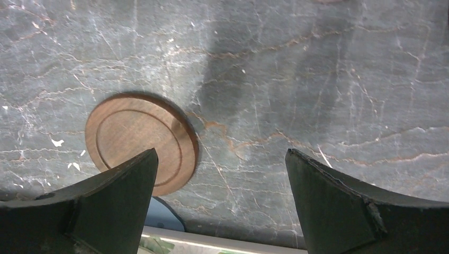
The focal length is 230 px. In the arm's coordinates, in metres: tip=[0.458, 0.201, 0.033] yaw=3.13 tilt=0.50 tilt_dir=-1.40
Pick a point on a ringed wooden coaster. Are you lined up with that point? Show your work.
Ringed wooden coaster: at (134, 124)
Spot straight below the gripper: (224, 138)
Offset right in the image ~ -0.065 m
Offset up in the image ~ 0.011 m
Image right, in the arm's axes = (cos(yaw), sin(yaw)) = (cos(3.13), sin(3.13)) = (-1.000, 0.012)
Image up, in the arm's axes = (-sin(yaw), cos(yaw)) = (-0.012, -1.000)
Move = offset right * image right + offset up * image up = -0.065 * (-1.000, 0.012) + 0.011 * (-0.012, -1.000) = (0.065, -0.012) m
New position = tip + move = (0.458, 0.201) + (0.065, -0.012) = (0.523, 0.189) m
Distance to move = sqrt(0.065**2 + (-0.012)**2) = 0.066 m
Lined up (within 0.02 m)? 0.066 >= 0.02, so no
